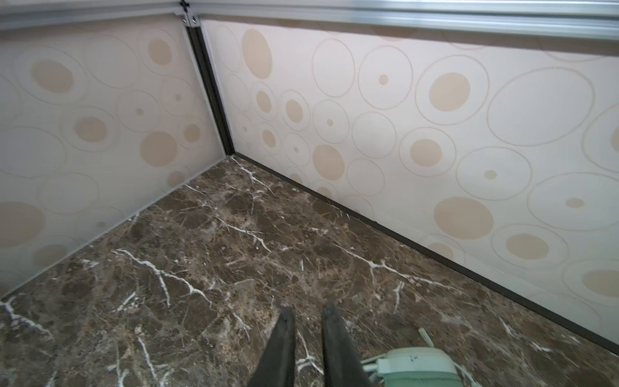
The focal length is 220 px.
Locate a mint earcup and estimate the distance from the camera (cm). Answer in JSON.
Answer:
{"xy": [418, 367], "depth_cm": 28.5}

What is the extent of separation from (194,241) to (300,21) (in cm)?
52.7

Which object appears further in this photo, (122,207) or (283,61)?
(122,207)

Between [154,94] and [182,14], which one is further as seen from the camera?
[154,94]

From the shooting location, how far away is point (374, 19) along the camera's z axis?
1.084 ft

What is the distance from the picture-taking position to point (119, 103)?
1.798 ft

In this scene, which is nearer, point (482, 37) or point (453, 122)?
point (482, 37)

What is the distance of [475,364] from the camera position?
36.3 centimetres

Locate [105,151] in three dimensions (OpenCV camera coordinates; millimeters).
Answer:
(-527, -96, 560)

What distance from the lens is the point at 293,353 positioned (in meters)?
0.077

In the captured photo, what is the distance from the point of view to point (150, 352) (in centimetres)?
38.4

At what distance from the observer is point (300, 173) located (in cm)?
69.8

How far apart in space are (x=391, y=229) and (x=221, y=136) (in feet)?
2.158

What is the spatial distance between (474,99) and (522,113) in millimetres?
64

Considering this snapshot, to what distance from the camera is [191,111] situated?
70.1cm

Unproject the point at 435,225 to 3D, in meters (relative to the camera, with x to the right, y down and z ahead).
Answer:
(0.294, 0.076, 0.506)

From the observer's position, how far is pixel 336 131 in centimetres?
53.4

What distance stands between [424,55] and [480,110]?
0.121m
